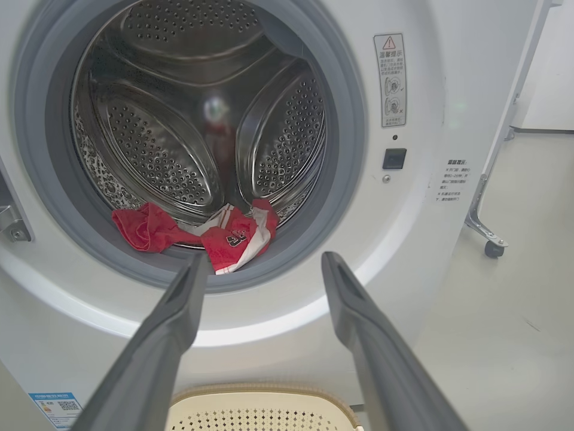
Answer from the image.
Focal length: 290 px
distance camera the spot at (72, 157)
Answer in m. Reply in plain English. Somewhere near 0.313 metres.
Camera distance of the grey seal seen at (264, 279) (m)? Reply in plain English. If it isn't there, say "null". 0.379 metres or so.
